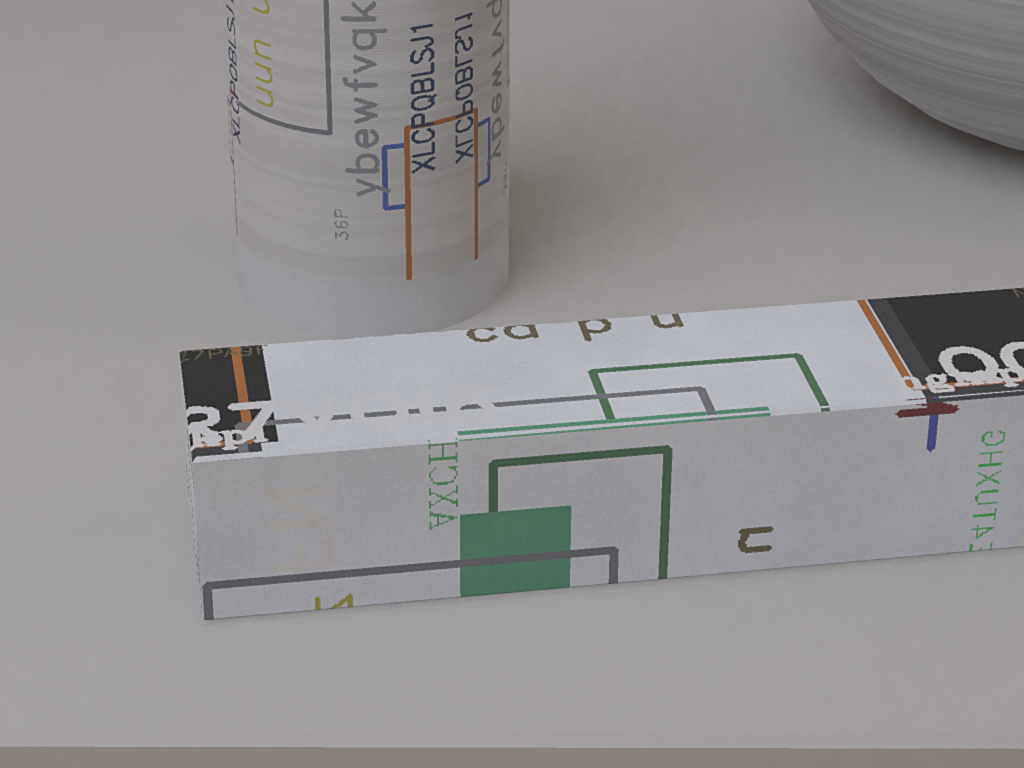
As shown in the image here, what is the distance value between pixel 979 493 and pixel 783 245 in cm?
14.3

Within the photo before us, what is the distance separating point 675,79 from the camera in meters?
0.757

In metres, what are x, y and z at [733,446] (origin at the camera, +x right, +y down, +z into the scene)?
(0.044, 0.012, 0.523)

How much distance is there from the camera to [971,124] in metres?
0.693

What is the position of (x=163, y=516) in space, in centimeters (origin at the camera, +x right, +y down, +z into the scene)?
(-7.3, 2.8, 55.6)

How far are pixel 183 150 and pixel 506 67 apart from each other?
0.130m

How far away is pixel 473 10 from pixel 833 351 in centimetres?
11.9

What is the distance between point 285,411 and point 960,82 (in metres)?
0.235

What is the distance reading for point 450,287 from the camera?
2.046ft

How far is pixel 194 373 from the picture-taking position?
1.746 ft

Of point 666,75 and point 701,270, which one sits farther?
point 666,75

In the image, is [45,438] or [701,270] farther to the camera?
[701,270]

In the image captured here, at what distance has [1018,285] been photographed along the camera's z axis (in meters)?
0.649

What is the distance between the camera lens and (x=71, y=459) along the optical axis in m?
0.576

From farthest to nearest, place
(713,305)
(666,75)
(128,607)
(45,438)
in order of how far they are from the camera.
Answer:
(666,75) → (713,305) → (45,438) → (128,607)

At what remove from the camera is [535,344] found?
0.543 m

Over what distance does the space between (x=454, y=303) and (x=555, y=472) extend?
0.379 ft

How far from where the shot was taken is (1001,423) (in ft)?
1.741

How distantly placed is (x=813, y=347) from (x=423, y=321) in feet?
0.380

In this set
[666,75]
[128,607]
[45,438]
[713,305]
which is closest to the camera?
[128,607]

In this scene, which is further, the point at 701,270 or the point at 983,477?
the point at 701,270

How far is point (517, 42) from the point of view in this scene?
30.70 inches

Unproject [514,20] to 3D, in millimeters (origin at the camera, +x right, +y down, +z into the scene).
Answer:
(1, -109, 795)
